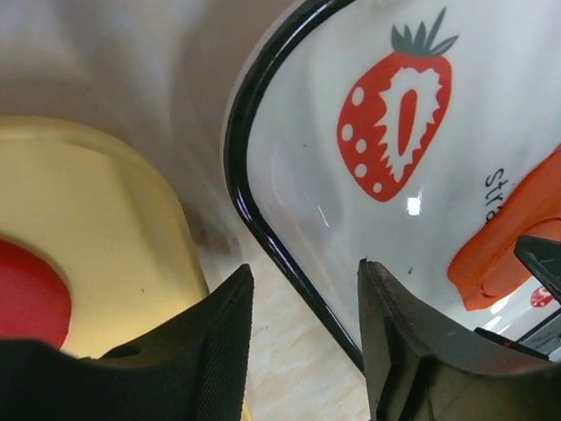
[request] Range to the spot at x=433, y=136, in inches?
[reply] 6.1 in
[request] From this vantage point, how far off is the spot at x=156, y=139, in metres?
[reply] 0.114 m
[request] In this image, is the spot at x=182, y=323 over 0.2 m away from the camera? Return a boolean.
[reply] False
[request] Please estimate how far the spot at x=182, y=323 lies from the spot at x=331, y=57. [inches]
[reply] 3.1 in
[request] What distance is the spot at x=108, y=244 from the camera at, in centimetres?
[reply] 12.4 cm
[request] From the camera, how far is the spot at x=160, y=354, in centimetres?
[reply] 7.3 cm
